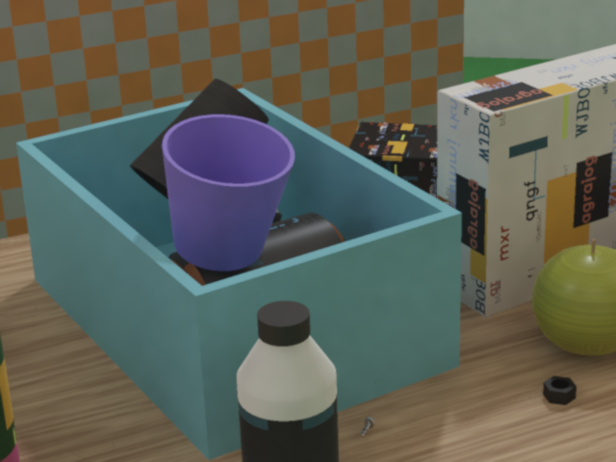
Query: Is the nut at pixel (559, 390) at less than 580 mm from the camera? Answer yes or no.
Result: No.
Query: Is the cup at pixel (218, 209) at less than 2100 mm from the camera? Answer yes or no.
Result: Yes.
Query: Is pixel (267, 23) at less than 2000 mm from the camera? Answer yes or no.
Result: Yes.
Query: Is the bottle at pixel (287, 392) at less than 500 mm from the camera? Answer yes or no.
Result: No.
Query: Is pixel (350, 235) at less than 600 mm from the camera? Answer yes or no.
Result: No.
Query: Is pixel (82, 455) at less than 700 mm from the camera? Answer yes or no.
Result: No.
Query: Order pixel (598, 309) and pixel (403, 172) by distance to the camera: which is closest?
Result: Pixel (598, 309).
